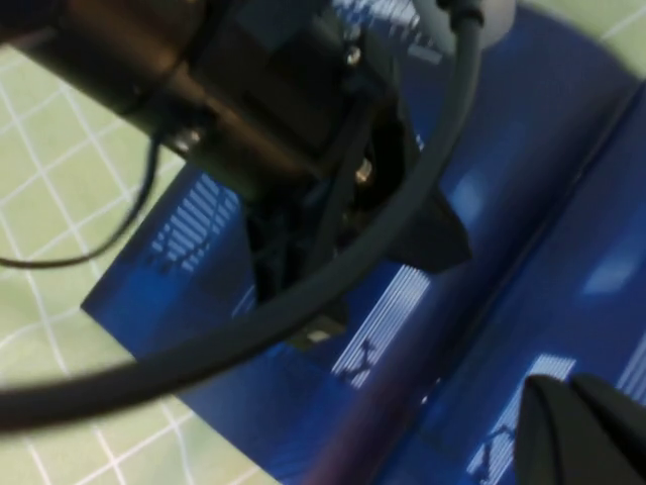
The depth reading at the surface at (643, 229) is 309 millimetres.
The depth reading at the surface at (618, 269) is 307 millimetres.
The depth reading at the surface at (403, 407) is 314 millimetres.
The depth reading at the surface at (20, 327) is 395 millimetres.
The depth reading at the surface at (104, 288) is 363 millimetres.
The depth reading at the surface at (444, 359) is 316 millimetres.
